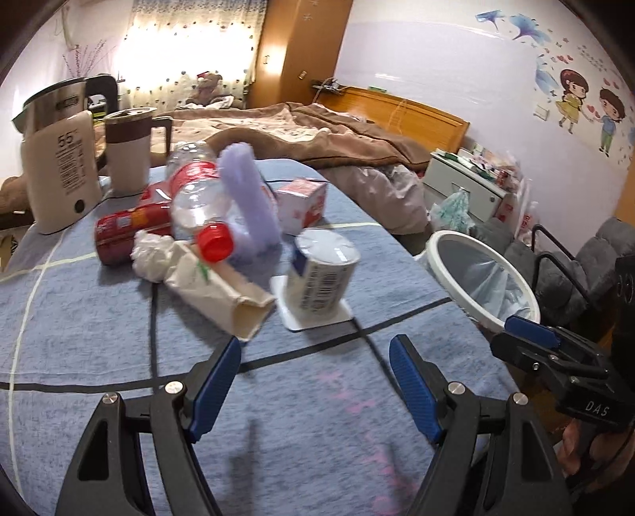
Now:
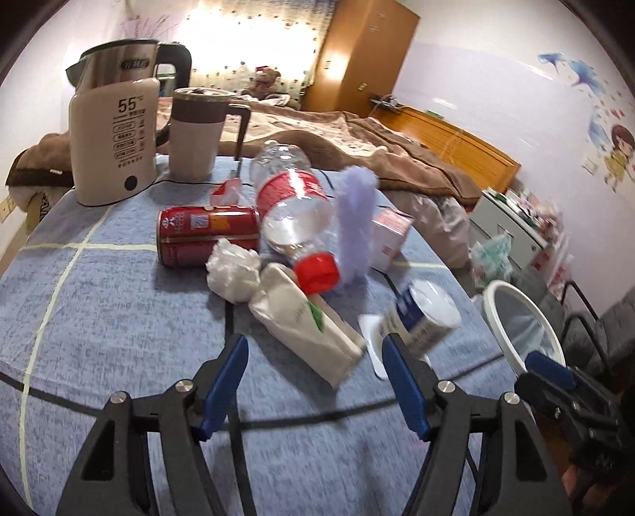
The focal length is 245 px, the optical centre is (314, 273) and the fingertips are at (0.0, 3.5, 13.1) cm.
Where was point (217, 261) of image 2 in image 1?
[138, 250]
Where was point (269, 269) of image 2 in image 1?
[174, 246]
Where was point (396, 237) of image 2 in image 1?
[303, 200]
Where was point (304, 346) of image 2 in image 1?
[202, 303]
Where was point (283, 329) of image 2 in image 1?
[185, 292]
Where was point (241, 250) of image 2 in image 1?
[156, 237]
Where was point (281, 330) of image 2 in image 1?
[185, 294]
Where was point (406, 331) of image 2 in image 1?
[299, 278]
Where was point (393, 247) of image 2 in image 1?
[304, 211]
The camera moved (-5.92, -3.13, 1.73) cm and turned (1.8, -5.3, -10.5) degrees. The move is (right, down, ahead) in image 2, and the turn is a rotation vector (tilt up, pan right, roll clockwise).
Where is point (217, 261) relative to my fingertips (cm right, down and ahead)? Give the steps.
In image 1: (138, 250)
Lens distortion: too large to triangulate
Depth ≈ 16.4 cm
Right of the camera ≈ -6.9 cm
Down from the camera ≈ -0.8 cm
Offset = (right, down, depth) - fingertips = (-6.9, -0.8, 16.4) - (0.0, 3.5, 13.1) = (-6.9, -4.3, 3.3) cm
Is that point where the fingertips would close? no
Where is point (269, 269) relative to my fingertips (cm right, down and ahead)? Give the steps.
In image 1: (174, 246)
Lens distortion: too large to triangulate
Depth ≈ 16.3 cm
Right of the camera = (x - centre x) × depth / focal length = (269 - 314) × 16.3 / 245 = -3.0 cm
Down from the camera = (y - centre y) × depth / focal length = (269 - 273) × 16.3 / 245 = -0.3 cm
Offset = (right, down, depth) - fingertips = (-3.0, -0.3, 16.3) - (0.0, 3.5, 13.1) = (-3.0, -3.8, 3.2) cm
Is that point where the fingertips would close? no
